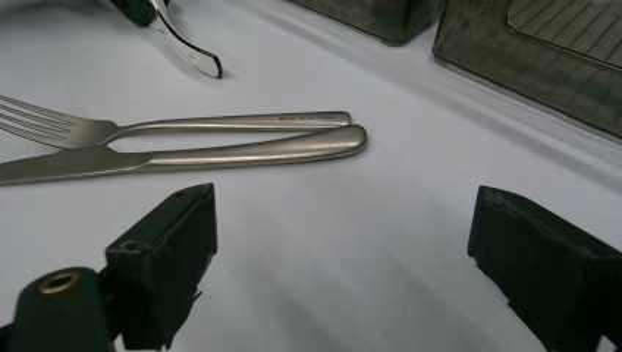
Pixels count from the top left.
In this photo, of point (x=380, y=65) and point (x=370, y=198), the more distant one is point (x=380, y=65).
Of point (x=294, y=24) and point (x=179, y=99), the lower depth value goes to point (x=179, y=99).
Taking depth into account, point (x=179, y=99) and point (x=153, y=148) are 4 cm apart.
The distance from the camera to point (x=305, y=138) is 16 cm.
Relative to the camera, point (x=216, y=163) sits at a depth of 16 cm.
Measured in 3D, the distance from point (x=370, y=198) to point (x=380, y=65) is 10 cm.
